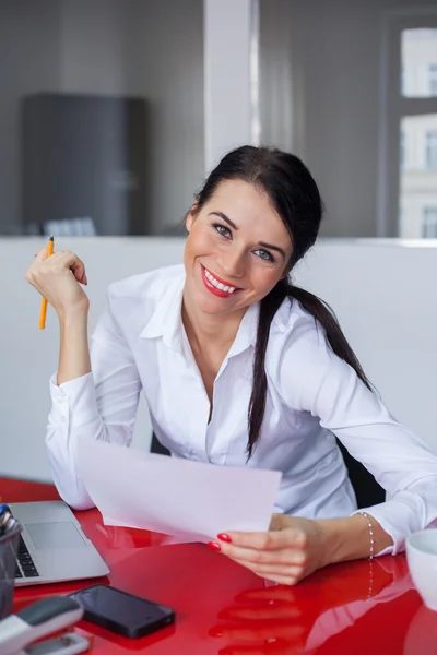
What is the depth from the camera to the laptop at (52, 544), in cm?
154.2
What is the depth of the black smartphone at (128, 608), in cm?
139.5
